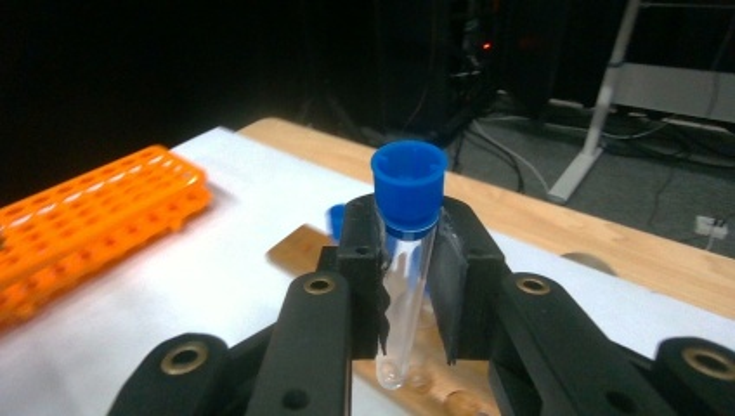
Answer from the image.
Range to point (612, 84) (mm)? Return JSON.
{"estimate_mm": 1341}

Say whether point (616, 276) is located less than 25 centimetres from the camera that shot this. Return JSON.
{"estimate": false}

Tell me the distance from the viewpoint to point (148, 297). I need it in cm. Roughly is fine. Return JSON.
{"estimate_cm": 33}

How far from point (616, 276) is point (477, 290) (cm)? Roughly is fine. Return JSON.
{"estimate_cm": 33}

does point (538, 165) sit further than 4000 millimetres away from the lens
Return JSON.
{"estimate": false}

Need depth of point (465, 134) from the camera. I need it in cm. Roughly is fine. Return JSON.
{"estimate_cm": 184}

